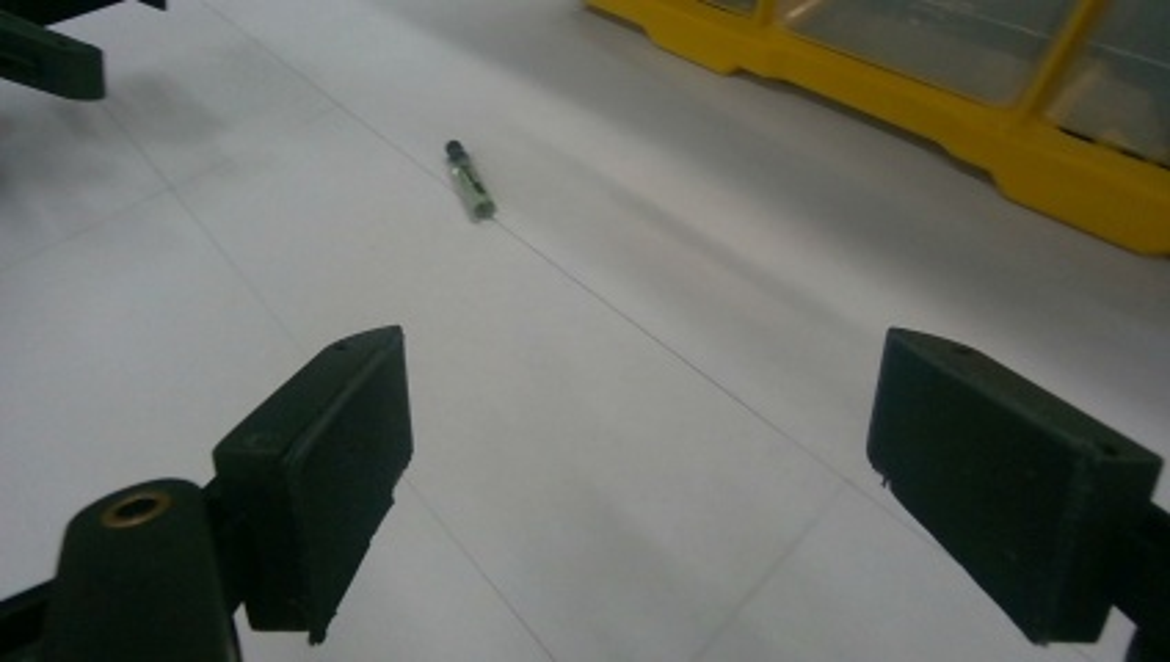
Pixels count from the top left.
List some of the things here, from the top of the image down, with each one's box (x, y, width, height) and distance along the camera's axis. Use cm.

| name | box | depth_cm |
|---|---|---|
| yellow plastic container | [588, 0, 582, 254] | 22.0 |
| small green tube | [447, 141, 50, 80] | 26.2 |

